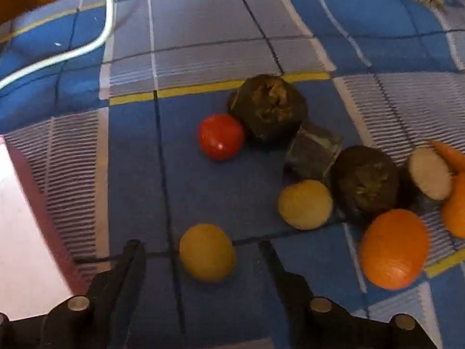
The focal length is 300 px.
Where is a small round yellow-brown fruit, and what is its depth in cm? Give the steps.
Pixel: (206, 251)
Endpoints: (193, 226), (220, 280)
Span in the image = sqrt((220 - 193)^2 + (280 - 226)^2) = 60 px
True span ≈ 2.8 cm
Depth = focal length * true span / span in the image = 300 * 2.8 / 60 = 14.0 cm
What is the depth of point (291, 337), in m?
0.06
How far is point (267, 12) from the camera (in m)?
0.24
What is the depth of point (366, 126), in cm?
17.7
